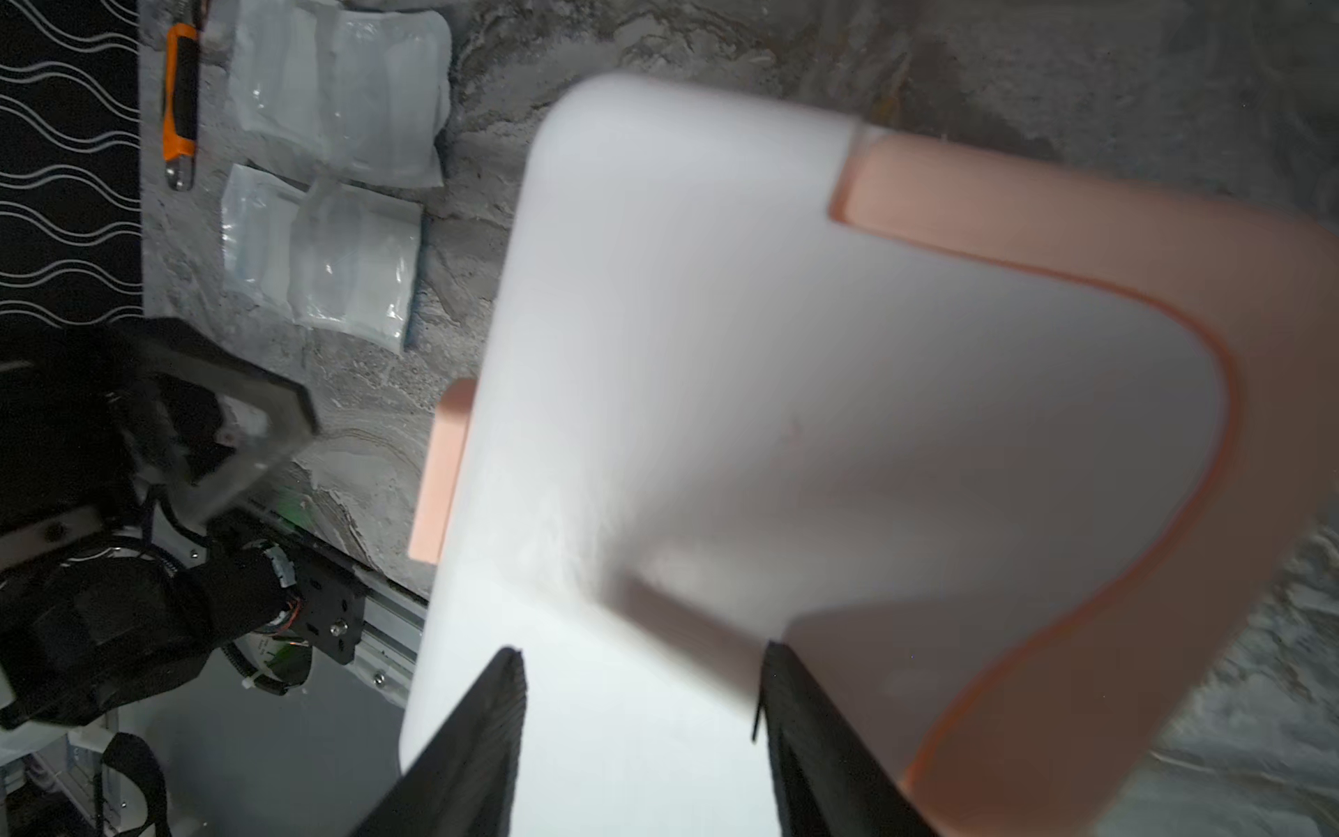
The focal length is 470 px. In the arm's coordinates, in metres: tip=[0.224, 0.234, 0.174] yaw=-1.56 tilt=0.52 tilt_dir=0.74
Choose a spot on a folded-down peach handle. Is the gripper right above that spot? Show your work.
Folded-down peach handle: at (1086, 239)
Spot straight below the gripper: (667, 649)
Offset right in the image ~ 0.070 m
Offset up in the image ~ 0.077 m
Image right, in the arm's axes = (cos(yaw), sin(yaw)) = (cos(-1.56), sin(-1.56)) = (0.011, -1.000)
Image up, in the arm's axes = (-sin(yaw), cos(yaw)) = (1.000, 0.011)
Move = offset right * image right + offset up * image up = 0.070 * (0.011, -1.000) + 0.077 * (1.000, 0.011) = (0.078, -0.069) m
Target = tip + move = (0.224, 0.234) + (0.078, -0.069) = (0.302, 0.165) m
Distance to move = sqrt(0.078**2 + (-0.069)**2) = 0.104 m
Lined up (within 0.02 m)? 0.104 >= 0.02, so no
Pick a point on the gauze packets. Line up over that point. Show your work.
Gauze packets: at (329, 254)
Spot straight below the gripper: (667, 649)
Offset right in the image ~ -0.308 m
Offset up in the image ~ 0.133 m
Image right, in the arm's axes = (cos(yaw), sin(yaw)) = (cos(-1.56), sin(-1.56)) = (0.011, -1.000)
Image up, in the arm's axes = (-sin(yaw), cos(yaw)) = (1.000, 0.011)
Move = offset right * image right + offset up * image up = -0.308 * (0.011, -1.000) + 0.133 * (1.000, 0.011) = (0.130, 0.309) m
Target = tip + move = (0.224, 0.234) + (0.130, 0.309) = (0.354, 0.543) m
Distance to move = sqrt(0.130**2 + 0.309**2) = 0.335 m
Lined up to begin with (within 0.02 m)? 0.335 >= 0.02, so no
